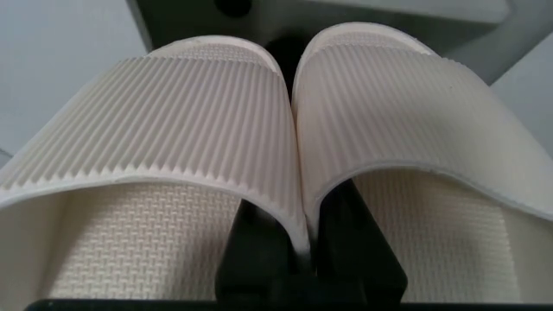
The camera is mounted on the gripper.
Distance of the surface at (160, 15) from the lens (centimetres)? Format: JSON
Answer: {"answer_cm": 23.6}
